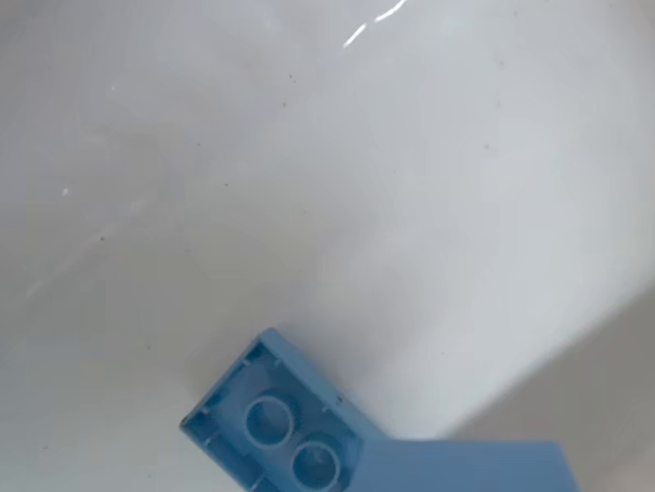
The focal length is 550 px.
**How far is the white tub @ column 453, row 80 away from the glossy tub @ column 420, row 38, in cm?**
I'd say 1.2 cm.

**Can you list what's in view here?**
A blue toy brick, a plain blue shape at the bottom edge, and a glossy white surface.

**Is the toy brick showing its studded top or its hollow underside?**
Its hollow underside.

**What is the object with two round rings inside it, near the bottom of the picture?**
It is a blue plastic toy building brick, seen from its hollow underside.

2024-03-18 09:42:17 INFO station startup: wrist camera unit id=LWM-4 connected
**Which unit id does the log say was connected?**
LWM-4

**How much distance separates the camera from point column 22, row 213, in cm?**
Estimated at 16.4 cm.

